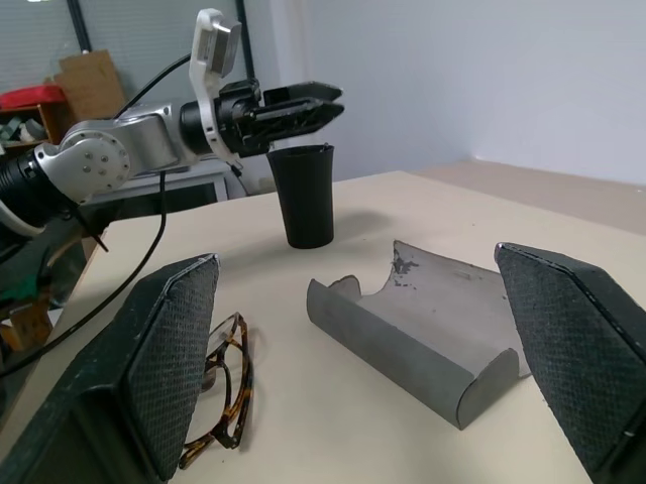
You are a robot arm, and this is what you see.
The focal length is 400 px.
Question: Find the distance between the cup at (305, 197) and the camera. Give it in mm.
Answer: 464 millimetres.

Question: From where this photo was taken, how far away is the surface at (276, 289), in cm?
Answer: 39.1 centimetres.

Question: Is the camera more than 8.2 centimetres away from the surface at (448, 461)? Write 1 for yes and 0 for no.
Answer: 1

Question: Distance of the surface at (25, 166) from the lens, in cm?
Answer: 32.4 centimetres.

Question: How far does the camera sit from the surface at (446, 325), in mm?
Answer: 299 millimetres.

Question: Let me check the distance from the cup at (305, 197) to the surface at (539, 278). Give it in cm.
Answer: 39.1 centimetres.

